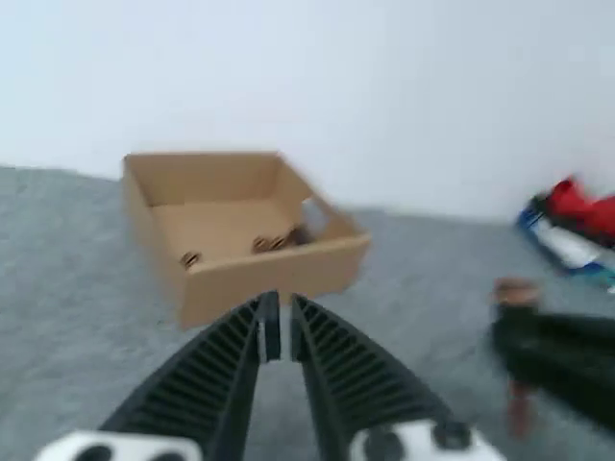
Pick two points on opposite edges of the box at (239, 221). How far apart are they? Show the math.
Actual size ≈ 19.9 cm
Edge pixels: (143, 245), (324, 200)
Size in pixels = √((324 − 143)² + (245 − 200)²) = 187 px
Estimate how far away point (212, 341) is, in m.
0.107
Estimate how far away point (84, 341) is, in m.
0.325
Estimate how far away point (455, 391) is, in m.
0.386
